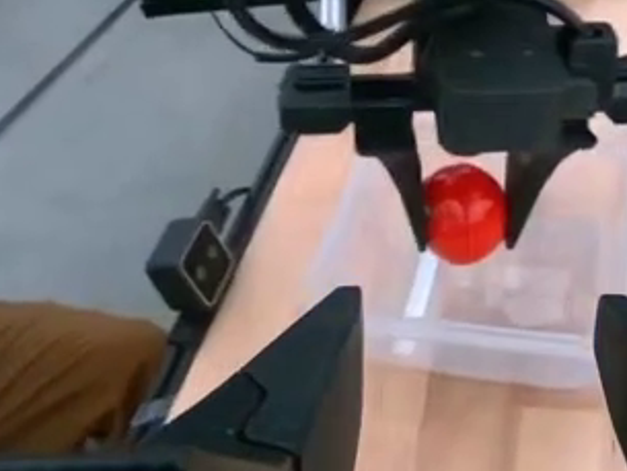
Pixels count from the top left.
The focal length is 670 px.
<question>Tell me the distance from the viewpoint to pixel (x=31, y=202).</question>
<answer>2.15 meters</answer>
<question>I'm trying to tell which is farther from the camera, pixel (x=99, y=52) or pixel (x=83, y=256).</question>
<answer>pixel (x=99, y=52)</answer>
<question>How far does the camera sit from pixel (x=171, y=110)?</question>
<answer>2.35 meters</answer>
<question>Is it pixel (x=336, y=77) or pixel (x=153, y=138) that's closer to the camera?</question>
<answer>pixel (x=336, y=77)</answer>
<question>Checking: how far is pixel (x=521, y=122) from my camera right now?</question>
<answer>0.25 meters</answer>
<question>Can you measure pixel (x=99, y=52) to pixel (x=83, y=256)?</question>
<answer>1.27 meters</answer>
